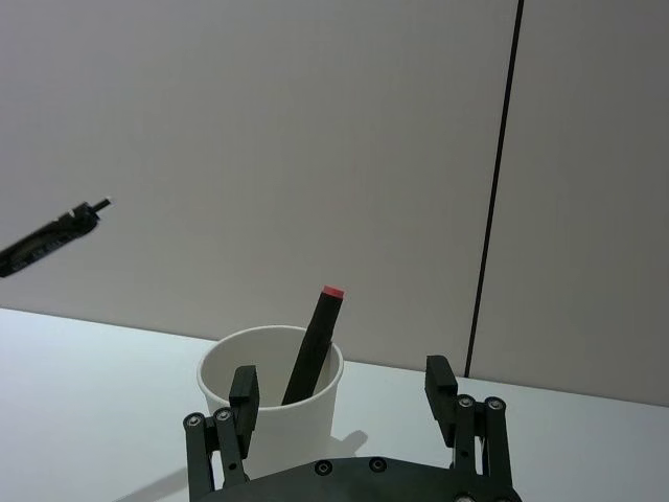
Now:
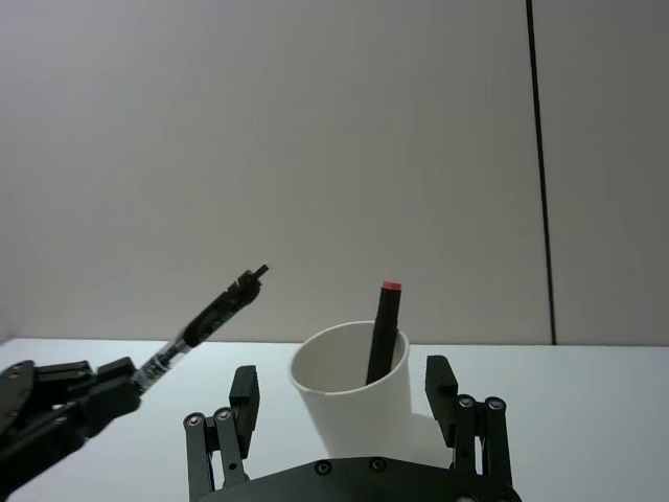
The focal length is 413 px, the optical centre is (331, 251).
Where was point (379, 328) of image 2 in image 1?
[312, 338]
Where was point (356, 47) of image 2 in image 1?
[336, 29]
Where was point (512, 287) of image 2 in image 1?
[439, 313]
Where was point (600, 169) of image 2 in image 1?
[544, 213]
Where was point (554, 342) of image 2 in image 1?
[467, 375]
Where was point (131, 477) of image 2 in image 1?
out of view
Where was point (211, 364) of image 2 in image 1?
[89, 350]
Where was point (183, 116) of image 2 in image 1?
[114, 53]
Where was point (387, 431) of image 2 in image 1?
[304, 456]
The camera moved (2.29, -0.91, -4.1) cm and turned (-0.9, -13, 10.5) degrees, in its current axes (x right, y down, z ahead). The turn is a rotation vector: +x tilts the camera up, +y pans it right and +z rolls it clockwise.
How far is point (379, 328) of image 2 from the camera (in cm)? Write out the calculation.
In image 1: (312, 338)
Lens distortion: small
Without the rotation = (312, 338) rotated by (0.9, 13, -10.5) degrees = (422, 326)
Shift in x = 422 − 379 = 43 px
Pixels from centre = 422 − 331 = 91 px
Depth = (focal length × move right − pixels from centre × move ahead) / shift = (413 × 2.29 − 91 × (-4.1)) / 43 = (945.77 − (-373.1)) / 43 = 1318.87 / 43 = 30.7 cm
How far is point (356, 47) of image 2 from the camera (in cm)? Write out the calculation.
In image 1: (336, 29)
Lens distortion: small
Without the rotation = (336, 29) rotated by (0.9, 13, -10.5) degrees = (389, 11)
Shift in y = 11 − 47 = -36 px
Pixels from centre = 11 − 251 = -240 px
Depth = (focal length × move down − pixels from centre × move ahead) / shift = (413 × (-0.91) − (-240) × (-4.1)) / (-36) = (-375.83 − 984) / (-36) = -1359.83 / (-36) = 37.8 cm
